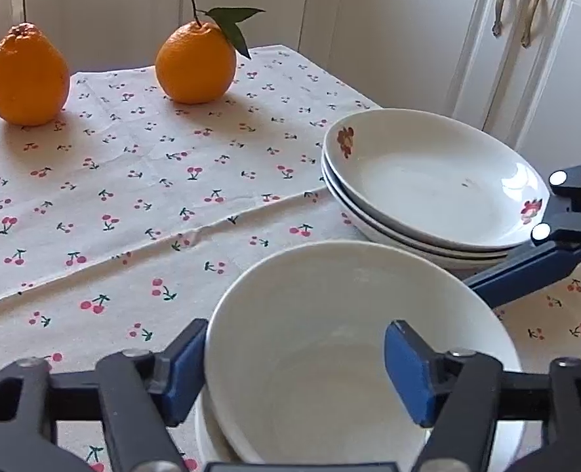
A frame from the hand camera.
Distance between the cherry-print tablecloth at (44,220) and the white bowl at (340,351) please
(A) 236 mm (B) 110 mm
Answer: (A) 236 mm
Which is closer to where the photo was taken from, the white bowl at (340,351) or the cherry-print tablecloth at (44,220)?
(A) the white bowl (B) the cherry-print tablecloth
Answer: (A) the white bowl
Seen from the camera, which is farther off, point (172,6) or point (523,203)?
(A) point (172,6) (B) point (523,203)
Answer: (A) point (172,6)
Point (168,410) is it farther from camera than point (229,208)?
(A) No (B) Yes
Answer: (A) No
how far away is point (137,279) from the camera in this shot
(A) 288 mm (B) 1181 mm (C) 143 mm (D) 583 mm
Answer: (A) 288 mm
